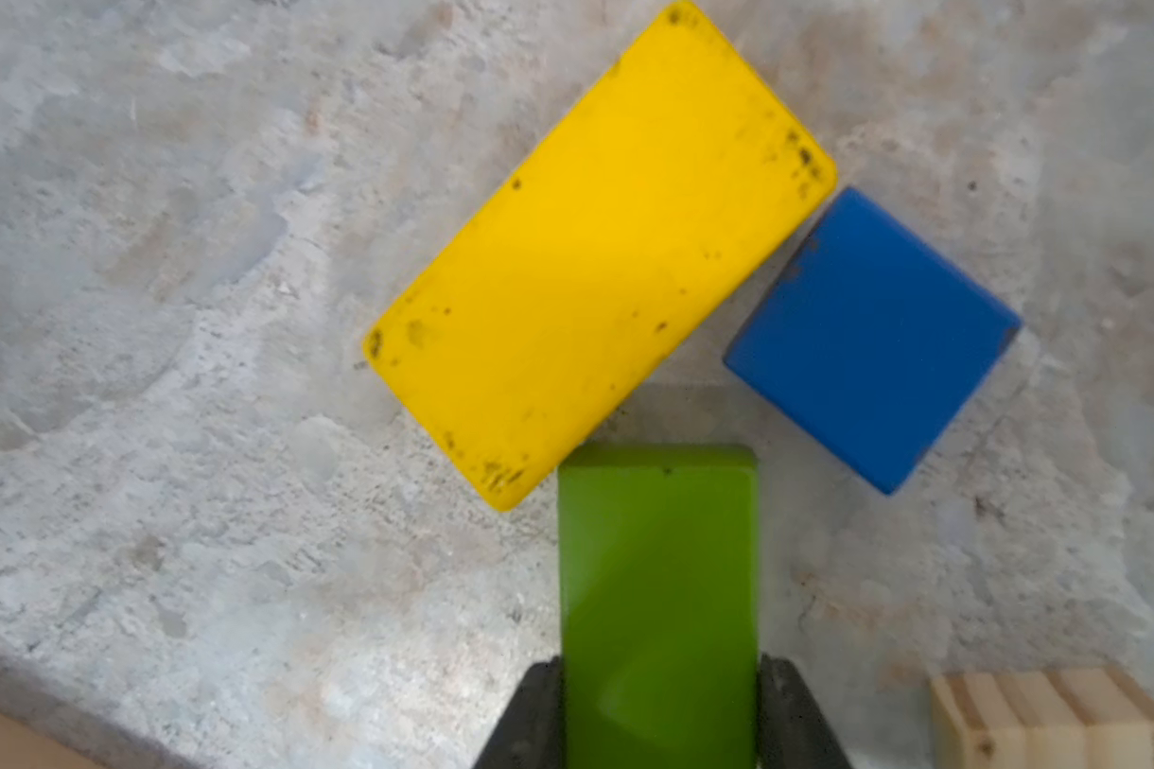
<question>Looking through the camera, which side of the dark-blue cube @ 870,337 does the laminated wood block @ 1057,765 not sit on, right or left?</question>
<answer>left</answer>
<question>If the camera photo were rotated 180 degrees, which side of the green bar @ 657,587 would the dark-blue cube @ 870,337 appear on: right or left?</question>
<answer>left</answer>
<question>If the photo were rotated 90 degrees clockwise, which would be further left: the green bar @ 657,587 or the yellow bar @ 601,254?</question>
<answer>the green bar</answer>
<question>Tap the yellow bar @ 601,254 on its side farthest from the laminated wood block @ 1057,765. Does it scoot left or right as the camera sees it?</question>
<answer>right</answer>
